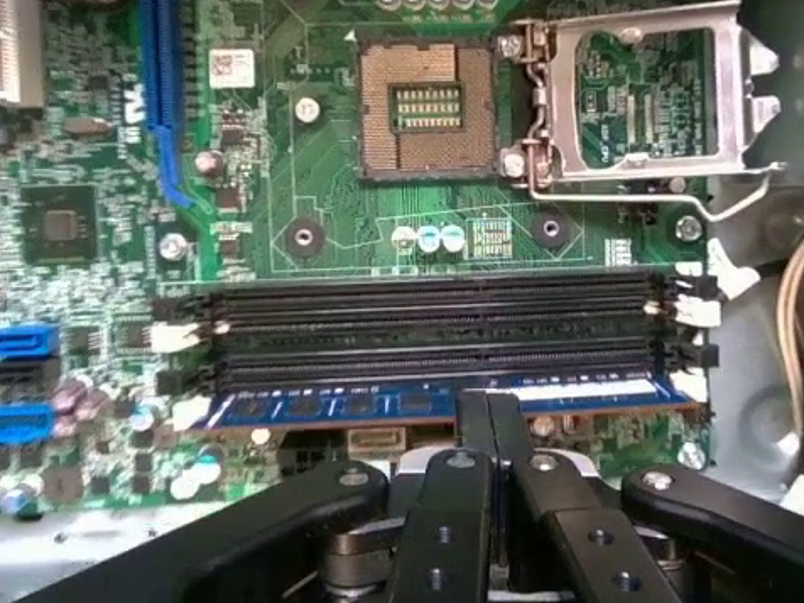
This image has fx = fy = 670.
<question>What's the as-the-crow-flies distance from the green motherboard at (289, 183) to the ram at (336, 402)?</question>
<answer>Roughly 65mm</answer>
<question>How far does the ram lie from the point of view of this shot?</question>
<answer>Roughly 189mm</answer>
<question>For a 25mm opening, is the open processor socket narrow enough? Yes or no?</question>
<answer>No</answer>
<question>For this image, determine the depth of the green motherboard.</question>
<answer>Roughly 199mm</answer>
